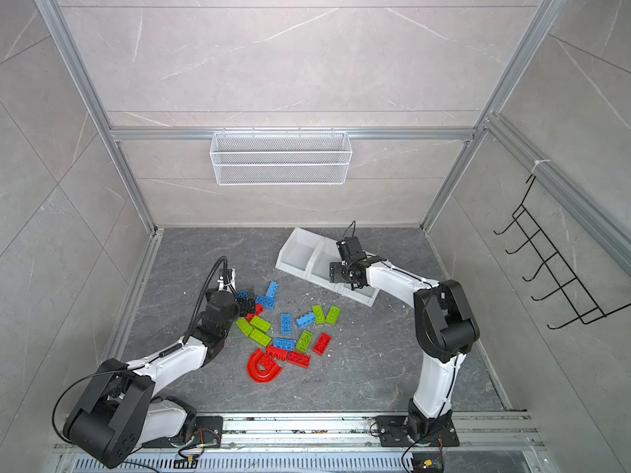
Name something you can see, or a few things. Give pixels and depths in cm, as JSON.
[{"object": "green brick", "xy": [302, 345], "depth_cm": 88.2}, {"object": "blue brick", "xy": [288, 344], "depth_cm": 88.6}, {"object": "white wire mesh basket", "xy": [323, 161], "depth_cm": 89.9}, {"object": "green brick", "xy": [243, 325], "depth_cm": 94.1}, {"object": "blue brick", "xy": [287, 329], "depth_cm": 92.1}, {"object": "red arch lego piece", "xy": [272, 369], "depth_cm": 84.8}]
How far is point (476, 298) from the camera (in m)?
0.981
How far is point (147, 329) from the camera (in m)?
0.939
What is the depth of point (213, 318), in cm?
66.7
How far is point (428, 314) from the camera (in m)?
0.519
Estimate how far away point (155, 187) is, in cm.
111.5
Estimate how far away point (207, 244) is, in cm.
117.5
